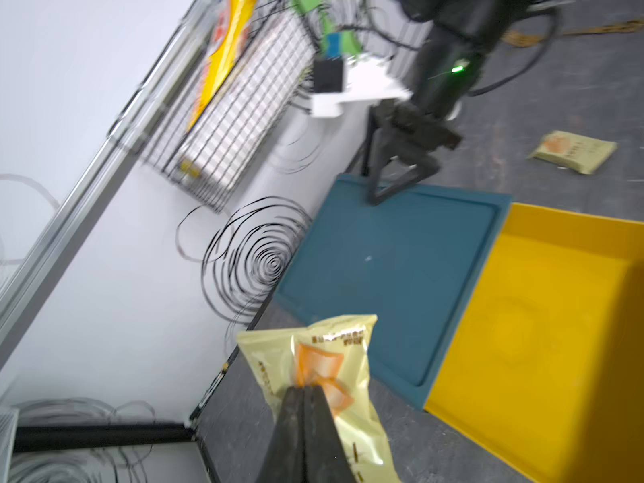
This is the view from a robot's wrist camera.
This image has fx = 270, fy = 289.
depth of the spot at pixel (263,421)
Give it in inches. I'd estimate 20.6 in.
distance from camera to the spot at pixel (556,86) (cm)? Depth: 51.3 cm.
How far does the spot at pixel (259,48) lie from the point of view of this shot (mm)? The camera is 326 mm from the spot at pixel (259,48).
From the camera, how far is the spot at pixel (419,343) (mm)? Roughly 237 mm from the viewpoint.
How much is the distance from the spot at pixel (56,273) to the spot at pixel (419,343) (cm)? About 53.3 cm, straight-line.
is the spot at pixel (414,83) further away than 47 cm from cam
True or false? false
